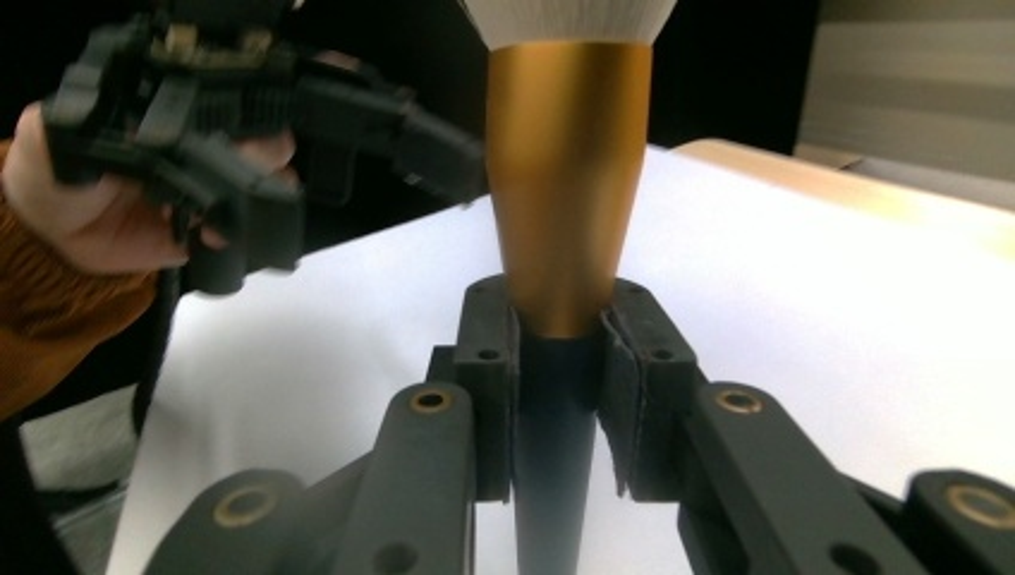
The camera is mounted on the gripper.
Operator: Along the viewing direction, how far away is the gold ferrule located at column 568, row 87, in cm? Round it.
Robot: approximately 7cm
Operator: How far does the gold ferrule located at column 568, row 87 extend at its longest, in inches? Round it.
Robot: approximately 2in
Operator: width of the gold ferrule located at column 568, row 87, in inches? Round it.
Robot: approximately 1in
